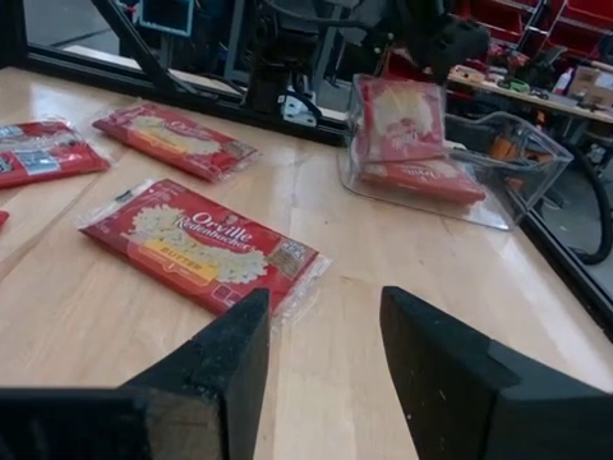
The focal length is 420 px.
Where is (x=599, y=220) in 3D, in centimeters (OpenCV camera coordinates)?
(197.2, -6.5, 286.8)

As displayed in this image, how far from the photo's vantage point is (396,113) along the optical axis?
475 millimetres

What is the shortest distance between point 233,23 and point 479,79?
1.72 meters

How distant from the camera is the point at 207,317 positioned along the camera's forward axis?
27.6 centimetres

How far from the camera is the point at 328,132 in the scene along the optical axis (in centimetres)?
60.5

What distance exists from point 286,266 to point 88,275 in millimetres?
144

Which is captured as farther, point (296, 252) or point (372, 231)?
point (372, 231)

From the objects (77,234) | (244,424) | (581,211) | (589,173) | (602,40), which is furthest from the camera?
(602,40)

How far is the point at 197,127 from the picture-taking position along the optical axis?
0.51 metres

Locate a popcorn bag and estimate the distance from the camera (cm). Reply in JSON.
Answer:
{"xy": [397, 118], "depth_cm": 47.5}

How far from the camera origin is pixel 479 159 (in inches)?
18.71

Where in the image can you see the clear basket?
[519, 143]

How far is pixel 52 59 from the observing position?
1.843 ft

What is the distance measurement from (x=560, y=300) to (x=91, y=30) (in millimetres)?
4048

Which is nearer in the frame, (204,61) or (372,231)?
(372,231)

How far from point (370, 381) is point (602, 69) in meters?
3.70

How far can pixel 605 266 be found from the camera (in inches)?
100.63

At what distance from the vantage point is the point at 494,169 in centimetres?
48.6

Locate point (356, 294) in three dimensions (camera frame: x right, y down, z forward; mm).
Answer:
(41, 53, 342)
